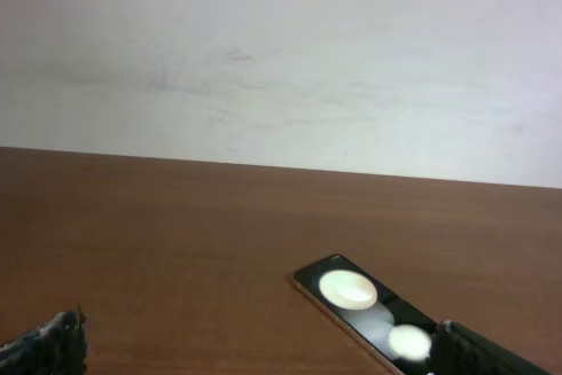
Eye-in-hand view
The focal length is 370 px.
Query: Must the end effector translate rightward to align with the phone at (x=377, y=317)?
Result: yes
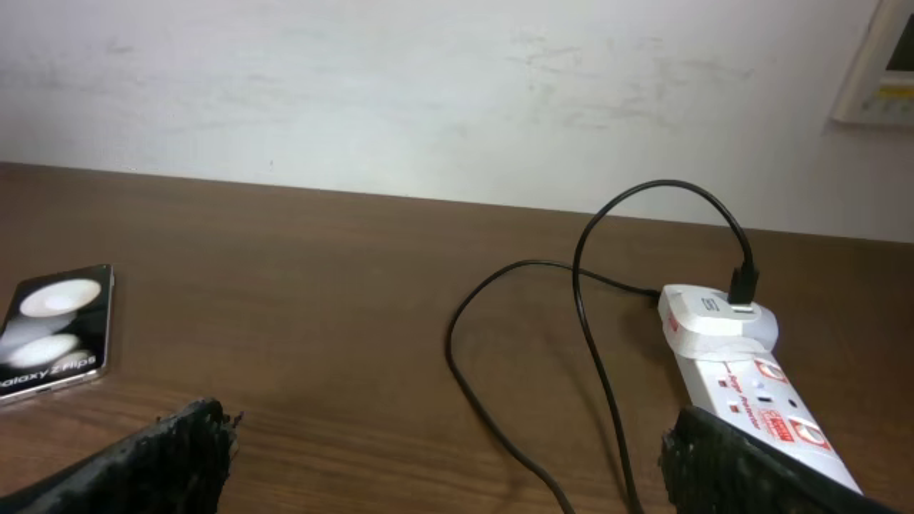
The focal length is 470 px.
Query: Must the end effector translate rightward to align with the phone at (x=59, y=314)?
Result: no
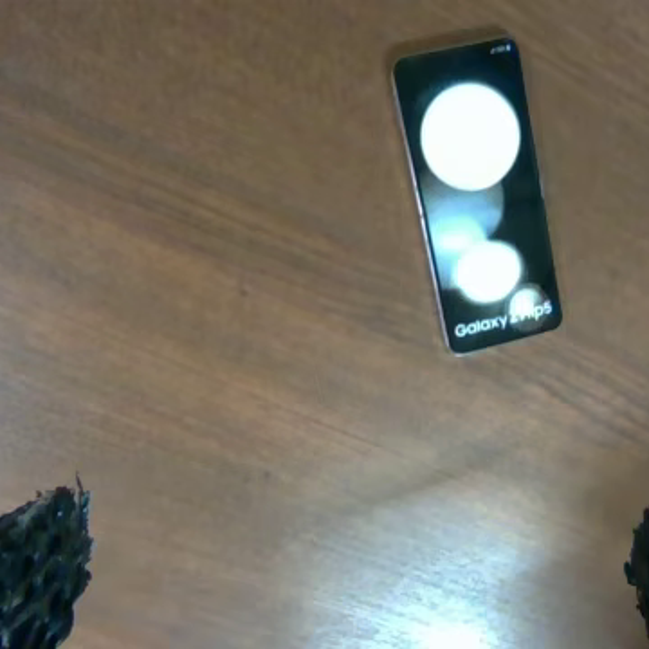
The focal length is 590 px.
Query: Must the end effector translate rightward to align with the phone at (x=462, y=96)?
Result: yes
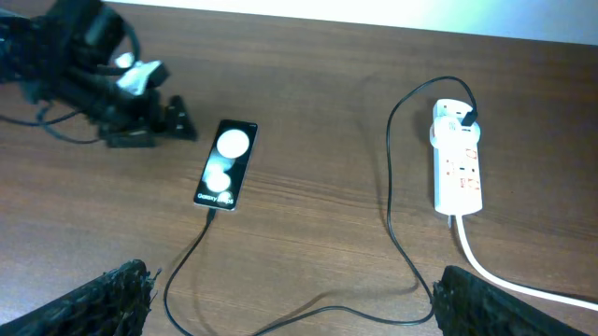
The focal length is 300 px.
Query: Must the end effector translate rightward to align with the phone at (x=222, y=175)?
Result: no
